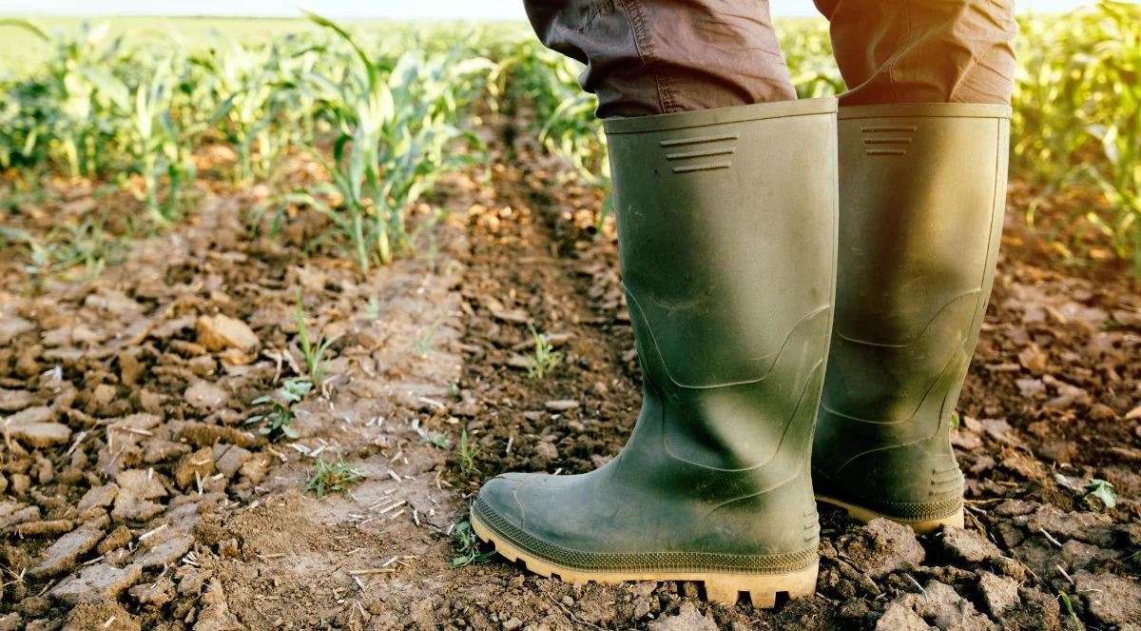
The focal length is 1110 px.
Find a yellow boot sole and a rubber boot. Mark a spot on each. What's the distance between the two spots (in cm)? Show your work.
Yellow boot sole: at (711, 580), depth ≈ 93.7 cm
Rubber boot: at (704, 364), depth ≈ 87.0 cm
Difference in the image plane ≈ 18.6 cm
Depth difference = 93.7 - 87.0 = 6.7 cm
Distance = sqrt(difference in the image plane^2 + depth difference^2) = sqrt(18.6^2 + 6.7^2) = 19.8 cm
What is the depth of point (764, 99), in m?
0.829
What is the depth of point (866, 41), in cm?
96.8
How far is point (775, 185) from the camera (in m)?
0.827
